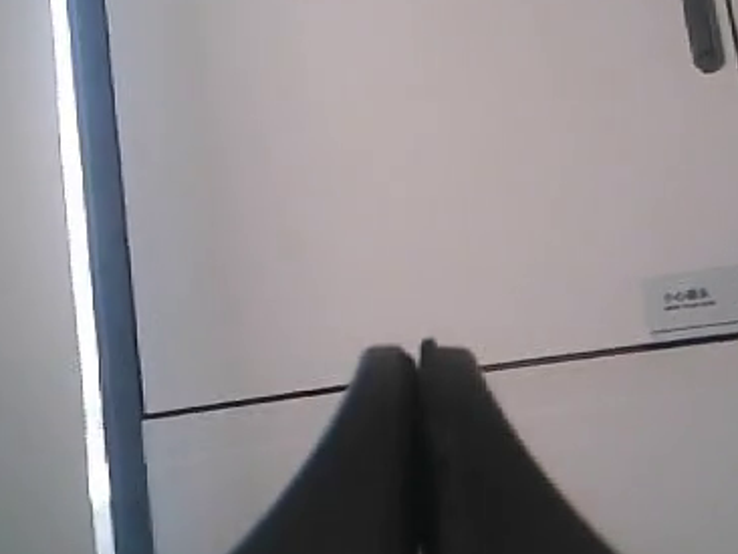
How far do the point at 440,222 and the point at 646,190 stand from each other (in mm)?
203

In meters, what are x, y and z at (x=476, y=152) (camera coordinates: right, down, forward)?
(0.109, -0.125, 0.987)

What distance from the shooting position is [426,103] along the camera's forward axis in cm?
100.0

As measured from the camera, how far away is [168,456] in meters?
1.02

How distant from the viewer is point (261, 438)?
1.01m

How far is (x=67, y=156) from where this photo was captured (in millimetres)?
1051

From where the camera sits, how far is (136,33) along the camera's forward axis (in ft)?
3.48

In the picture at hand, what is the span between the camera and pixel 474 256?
3.217 ft

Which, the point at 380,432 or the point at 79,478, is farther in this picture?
the point at 79,478

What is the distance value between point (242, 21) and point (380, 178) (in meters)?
0.23

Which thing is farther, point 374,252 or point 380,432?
point 374,252

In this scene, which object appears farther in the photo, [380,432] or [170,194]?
[170,194]

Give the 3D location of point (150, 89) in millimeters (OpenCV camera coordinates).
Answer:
(-234, -200, 1054)

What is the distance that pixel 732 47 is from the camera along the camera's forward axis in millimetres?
953

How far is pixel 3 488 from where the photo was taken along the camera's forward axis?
1.03 metres

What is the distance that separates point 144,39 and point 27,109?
0.14 metres

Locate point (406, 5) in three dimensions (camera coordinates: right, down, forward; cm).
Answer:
(3.9, -28.4, 101.2)

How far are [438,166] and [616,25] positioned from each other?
229 mm

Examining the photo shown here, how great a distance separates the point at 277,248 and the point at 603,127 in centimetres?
35.1

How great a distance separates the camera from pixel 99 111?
3.468ft

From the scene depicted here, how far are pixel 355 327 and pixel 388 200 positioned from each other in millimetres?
130
